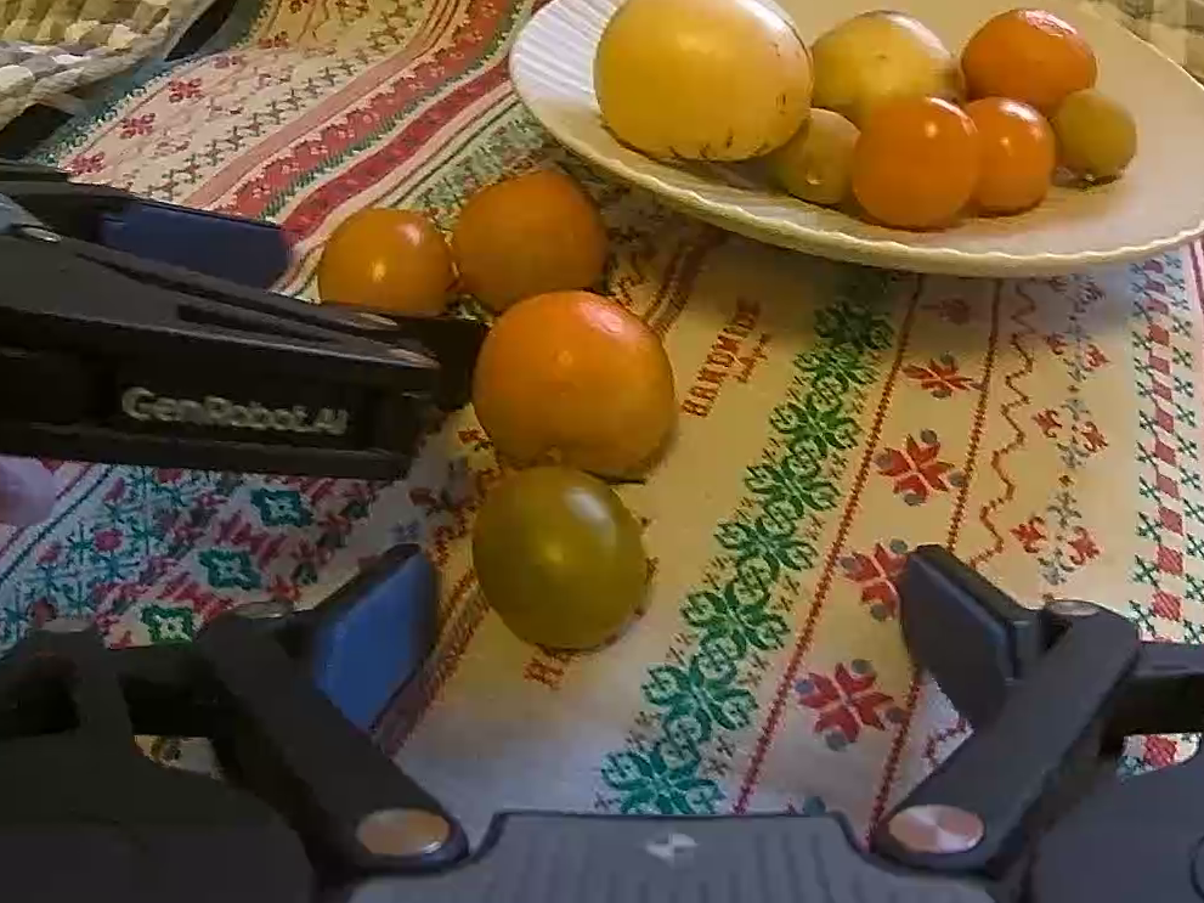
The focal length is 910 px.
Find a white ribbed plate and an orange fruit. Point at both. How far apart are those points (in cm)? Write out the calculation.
White ribbed plate: pixel (1183, 180), depth: about 21.3 cm
Orange fruit: pixel (569, 378), depth: about 16.5 cm
Difference across the image: about 16.6 cm
Depth difference = 21.3 - 16.5 = 4.8 cm
Total distance = sqrt(difference across the image^2 + depth difference^2) = sqrt(16.6^2 + 4.8^2) = 17.3 cm
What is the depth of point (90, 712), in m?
0.064
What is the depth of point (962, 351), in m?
0.211
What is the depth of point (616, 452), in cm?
16.9
